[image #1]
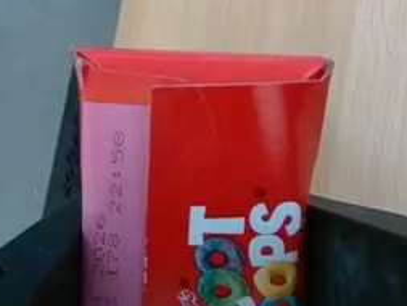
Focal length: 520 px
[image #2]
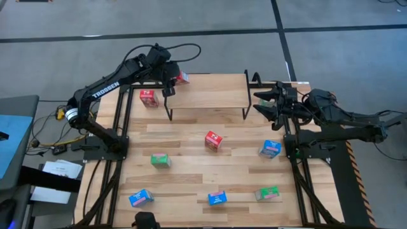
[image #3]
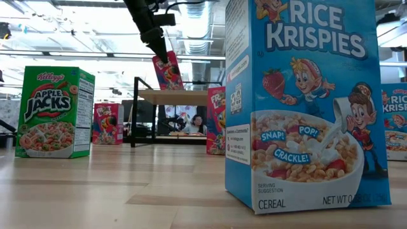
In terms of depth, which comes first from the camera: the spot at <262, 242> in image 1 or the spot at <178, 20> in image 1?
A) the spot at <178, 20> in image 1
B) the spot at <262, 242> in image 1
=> B
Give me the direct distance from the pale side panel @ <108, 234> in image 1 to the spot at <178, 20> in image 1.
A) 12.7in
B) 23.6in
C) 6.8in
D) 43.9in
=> C
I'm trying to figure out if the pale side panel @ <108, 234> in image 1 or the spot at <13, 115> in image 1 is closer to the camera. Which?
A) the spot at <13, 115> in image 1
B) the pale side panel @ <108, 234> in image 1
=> B
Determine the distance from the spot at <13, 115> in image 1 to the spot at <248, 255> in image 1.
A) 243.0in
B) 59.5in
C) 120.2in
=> B
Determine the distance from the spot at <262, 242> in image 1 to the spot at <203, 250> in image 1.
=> 0.4in.
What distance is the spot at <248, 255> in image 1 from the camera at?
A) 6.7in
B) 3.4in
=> B
